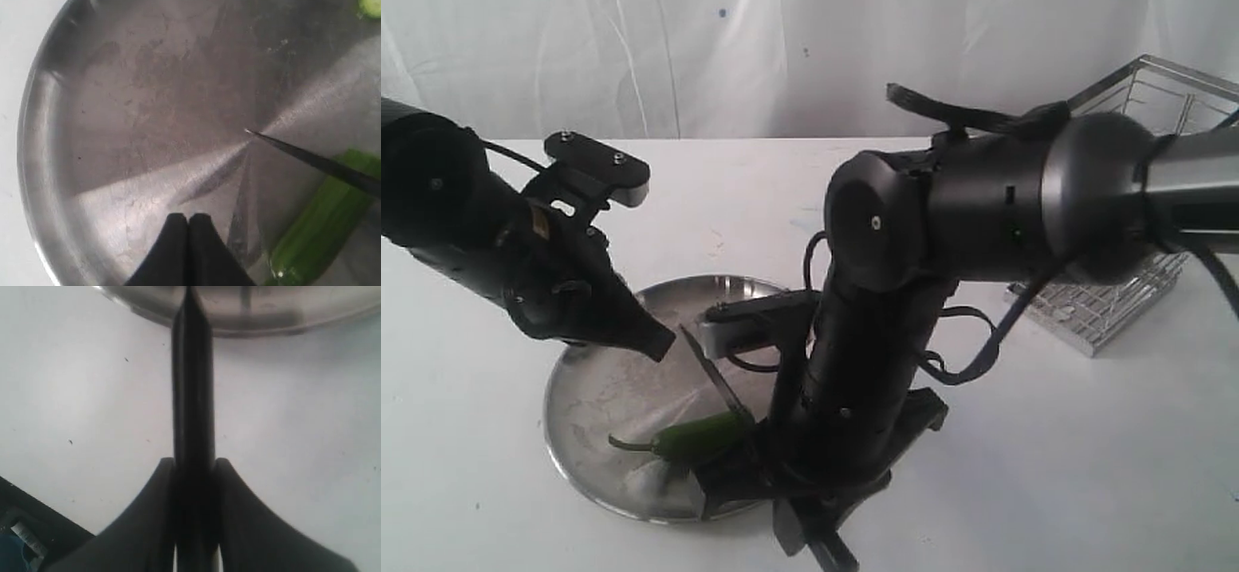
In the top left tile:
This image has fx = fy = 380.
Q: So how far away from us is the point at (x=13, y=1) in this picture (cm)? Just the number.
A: 24.1
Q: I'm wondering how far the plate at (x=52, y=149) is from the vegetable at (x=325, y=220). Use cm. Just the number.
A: 15.7
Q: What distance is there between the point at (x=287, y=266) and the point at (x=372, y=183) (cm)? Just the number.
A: 6.3
